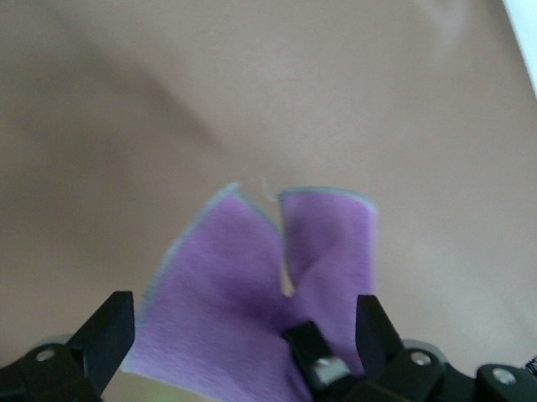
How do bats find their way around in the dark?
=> Most bats make high-pitched sounds and listen for the echoes.
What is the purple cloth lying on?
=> a beige surface
How much more forward travel do the fingers need to be level with the towel at column 237, row 275 in cm?
=> Along where the gripper points, the separation between its tips and the towel at column 237, row 275 is 5.9 cm.
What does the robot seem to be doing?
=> handling or folding a cloth
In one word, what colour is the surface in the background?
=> beige
